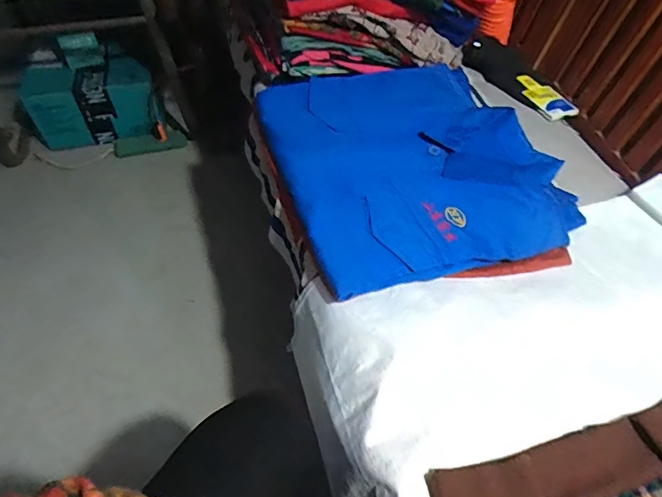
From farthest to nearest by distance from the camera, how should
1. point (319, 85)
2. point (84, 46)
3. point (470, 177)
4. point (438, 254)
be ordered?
point (84, 46)
point (319, 85)
point (470, 177)
point (438, 254)

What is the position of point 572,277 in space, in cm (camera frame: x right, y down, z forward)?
(28.1, 3.4, 55.0)

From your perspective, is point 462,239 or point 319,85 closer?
point 462,239

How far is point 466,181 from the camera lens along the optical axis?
61.3 cm

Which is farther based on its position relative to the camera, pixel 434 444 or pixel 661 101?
pixel 661 101

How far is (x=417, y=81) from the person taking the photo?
72.5 cm

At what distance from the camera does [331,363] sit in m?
0.493

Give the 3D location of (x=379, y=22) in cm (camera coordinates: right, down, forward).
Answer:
(6.8, -31.7, 66.9)

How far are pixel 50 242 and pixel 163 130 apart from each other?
1.294ft

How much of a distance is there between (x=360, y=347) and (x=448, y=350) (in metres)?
0.091

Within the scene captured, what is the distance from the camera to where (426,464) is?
423 mm

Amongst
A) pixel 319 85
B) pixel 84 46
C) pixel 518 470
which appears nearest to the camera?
pixel 518 470

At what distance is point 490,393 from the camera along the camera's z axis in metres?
0.469

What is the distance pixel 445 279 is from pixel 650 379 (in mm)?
228

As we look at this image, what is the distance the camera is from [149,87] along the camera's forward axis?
3.649 ft

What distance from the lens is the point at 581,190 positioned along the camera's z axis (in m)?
0.634

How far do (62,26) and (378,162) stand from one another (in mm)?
819

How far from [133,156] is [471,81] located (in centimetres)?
83.1

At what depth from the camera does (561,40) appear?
78.4 cm

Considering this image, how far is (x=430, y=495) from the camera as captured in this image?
0.406 metres

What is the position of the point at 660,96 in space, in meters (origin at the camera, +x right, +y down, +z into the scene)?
(0.449, -0.206, 0.641)

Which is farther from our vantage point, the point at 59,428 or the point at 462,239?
the point at 59,428

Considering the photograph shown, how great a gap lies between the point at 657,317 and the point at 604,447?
0.183 metres
